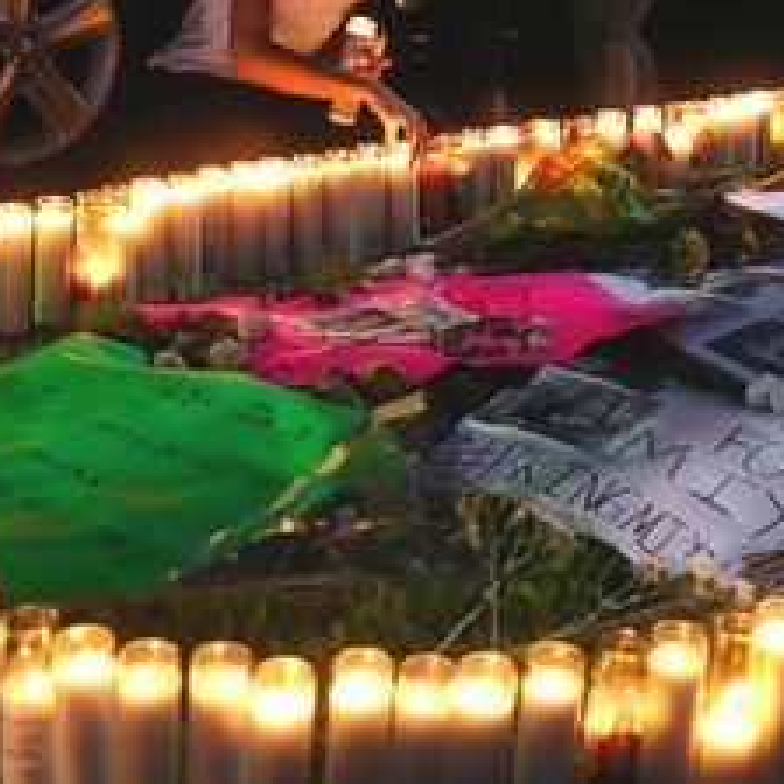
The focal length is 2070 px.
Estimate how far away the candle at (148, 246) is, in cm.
424.6
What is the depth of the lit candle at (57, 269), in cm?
412.1
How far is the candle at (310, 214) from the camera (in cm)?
451.2
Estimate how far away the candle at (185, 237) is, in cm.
430.9
